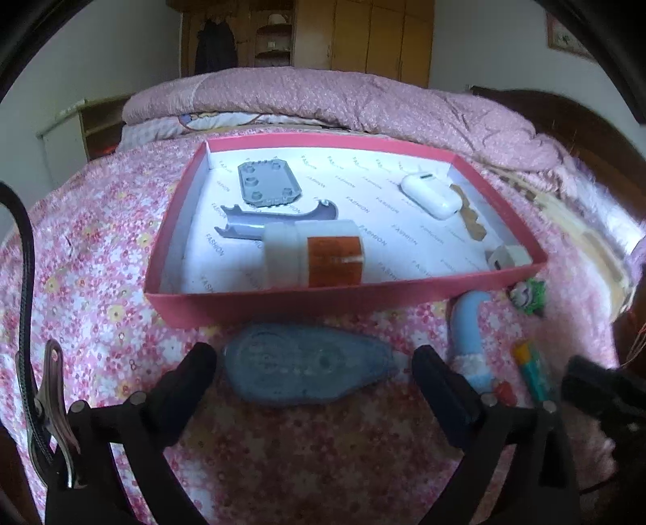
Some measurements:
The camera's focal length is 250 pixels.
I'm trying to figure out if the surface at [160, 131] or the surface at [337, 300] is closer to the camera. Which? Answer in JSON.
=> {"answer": "surface at [337, 300]"}
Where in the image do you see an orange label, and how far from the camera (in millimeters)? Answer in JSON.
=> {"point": [315, 254], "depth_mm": 101}
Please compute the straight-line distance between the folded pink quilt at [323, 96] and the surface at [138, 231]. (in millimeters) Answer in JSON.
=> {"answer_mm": 646}
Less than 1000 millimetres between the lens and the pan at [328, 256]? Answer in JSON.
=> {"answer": null}
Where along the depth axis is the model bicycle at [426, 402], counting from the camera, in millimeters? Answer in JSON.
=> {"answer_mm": null}
